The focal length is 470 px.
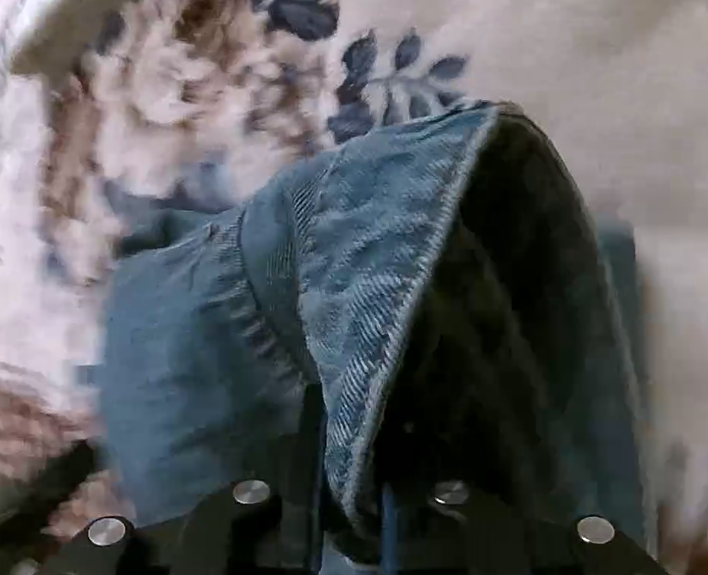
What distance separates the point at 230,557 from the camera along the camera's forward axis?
0.062 meters

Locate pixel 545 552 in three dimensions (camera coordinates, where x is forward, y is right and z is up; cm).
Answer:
(6.4, 3.2, -4.4)

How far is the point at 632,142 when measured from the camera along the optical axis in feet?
0.432

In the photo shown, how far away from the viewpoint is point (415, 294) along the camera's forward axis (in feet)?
0.272

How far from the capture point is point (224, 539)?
2.56 inches

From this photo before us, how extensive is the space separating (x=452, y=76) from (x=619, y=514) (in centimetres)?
15.9

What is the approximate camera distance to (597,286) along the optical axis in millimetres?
105

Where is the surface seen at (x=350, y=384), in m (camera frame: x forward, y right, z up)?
(0.086, -0.001, -0.018)

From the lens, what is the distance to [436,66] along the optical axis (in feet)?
0.541

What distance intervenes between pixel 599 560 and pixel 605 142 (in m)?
0.129

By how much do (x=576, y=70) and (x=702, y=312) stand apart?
0.093 meters

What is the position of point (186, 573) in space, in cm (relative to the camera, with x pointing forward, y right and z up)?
(5.7, -2.5, -4.3)

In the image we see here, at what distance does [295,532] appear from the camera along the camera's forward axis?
71 mm

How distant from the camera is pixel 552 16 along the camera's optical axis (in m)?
0.140

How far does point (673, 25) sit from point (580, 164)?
67 millimetres

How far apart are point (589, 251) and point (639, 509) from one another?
0.252 feet

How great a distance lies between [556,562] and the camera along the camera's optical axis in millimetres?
62
